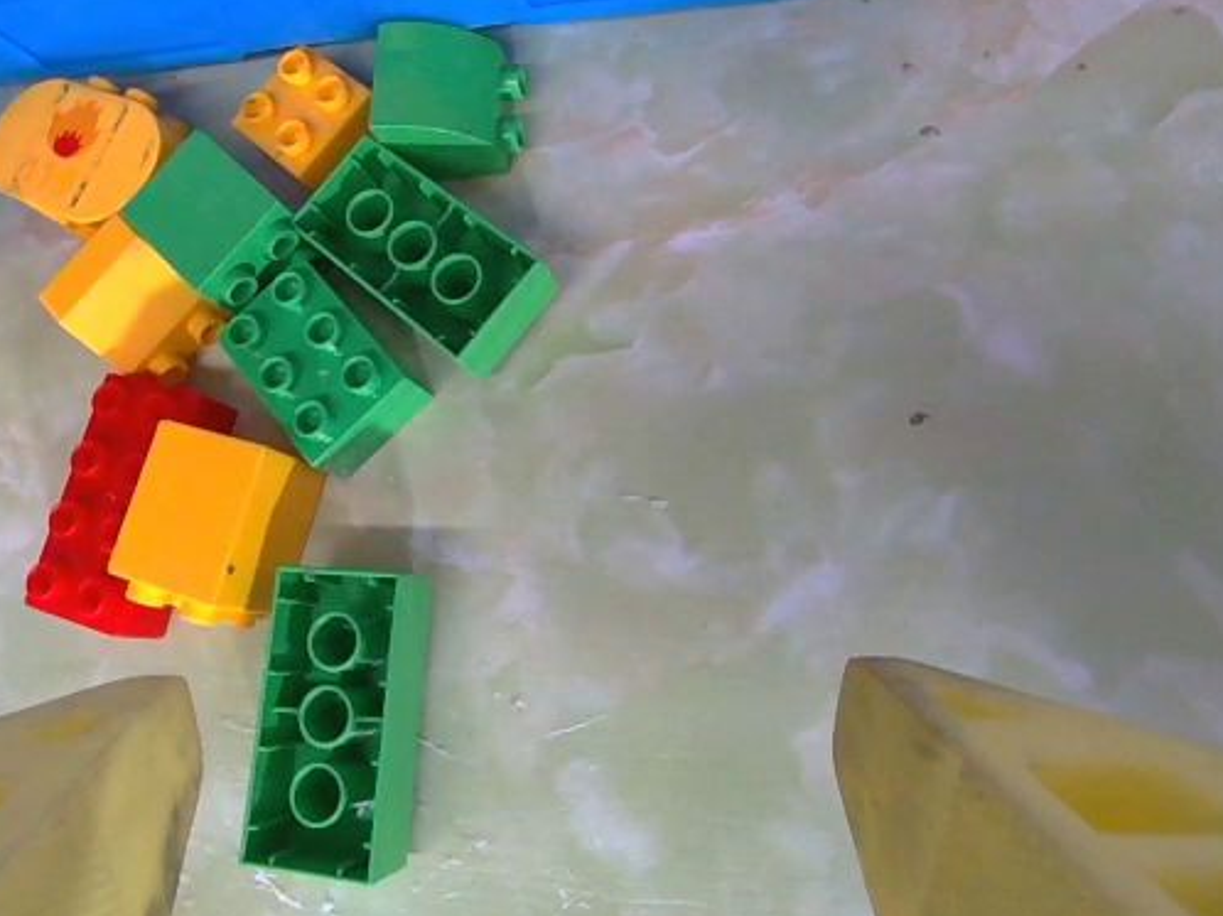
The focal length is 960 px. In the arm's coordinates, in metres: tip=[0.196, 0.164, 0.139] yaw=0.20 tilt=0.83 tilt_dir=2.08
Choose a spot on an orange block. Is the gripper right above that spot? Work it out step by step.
Orange block: at (222, 512)
Going straight down, the gripper lands at: (700, 694)
Gap right in the picture ≈ -0.101 m
Gap up in the picture ≈ 0.042 m
Picture right, in the arm's axes = (cos(yaw), sin(yaw)) = (cos(0.20), sin(0.20)) = (0.980, 0.199)
Picture up, in the arm's axes = (-sin(yaw), cos(yaw)) = (-0.199, 0.980)
Move = gap right * picture right + gap up * picture up = -0.101 * (0.980, 0.199) + 0.042 * (-0.199, 0.980) = (-0.107, 0.021) m
Target = tip + move = (0.196, 0.164) + (-0.107, 0.021) = (0.089, 0.185) m
Distance to move = sqrt((-0.107)^2 + 0.021^2) = 0.109 m
Lined up (within 0.02 m)? 0.109 >= 0.02, so no
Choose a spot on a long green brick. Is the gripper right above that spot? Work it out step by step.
Long green brick: at (320, 369)
Going straight down, the gripper lands at: (700, 694)
Gap right in the picture ≈ -0.084 m
Gap up in the picture ≈ 0.078 m
Picture right, in the arm's axes = (cos(yaw), sin(yaw)) = (cos(0.20), sin(0.20)) = (0.980, 0.199)
Picture up, in the arm's axes = (-sin(yaw), cos(yaw)) = (-0.199, 0.980)
Move = gap right * picture right + gap up * picture up = -0.084 * (0.980, 0.199) + 0.078 * (-0.199, 0.980) = (-0.098, 0.060) m
Target = tip + move = (0.196, 0.164) + (-0.098, 0.060) = (0.098, 0.224) m
Distance to move = sqrt((-0.098)^2 + 0.060^2) = 0.115 m
Lined up (within 0.02 m)? 0.115 >= 0.02, so no
